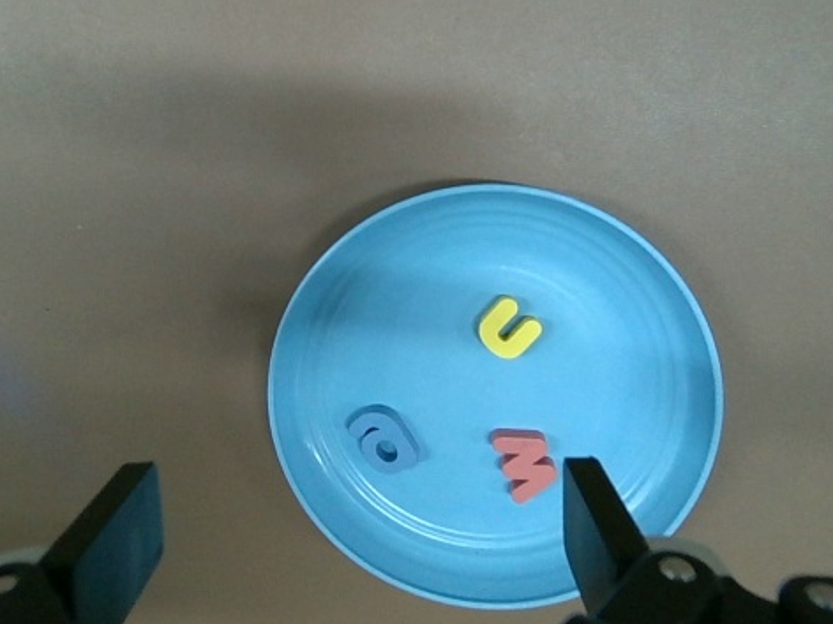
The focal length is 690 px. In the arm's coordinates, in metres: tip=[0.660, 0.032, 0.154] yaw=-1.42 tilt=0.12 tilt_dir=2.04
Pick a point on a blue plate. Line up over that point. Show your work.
Blue plate: at (390, 393)
Where the gripper would land: (418, 300)
Gap right in the picture ≈ -0.013 m
Gap up in the picture ≈ -0.046 m
Picture right, in the arm's axes = (cos(yaw), sin(yaw)) = (cos(-1.42), sin(-1.42)) = (0.150, -0.989)
Picture up, in the arm's axes = (-sin(yaw), cos(yaw)) = (0.989, 0.150)
Move = gap right × picture right + gap up × picture up = -0.013 × (0.150, -0.989) + (-0.046) × (0.989, 0.150) = (-0.047, 0.006) m
Target = tip + move = (0.660, 0.032) + (-0.047, 0.006) = (0.613, 0.038) m
Length of the move = √((-0.047)² + 0.006²) = 0.047 m
Already lined up (within 0.02 m)? 0.047 ≥ 0.02, so no
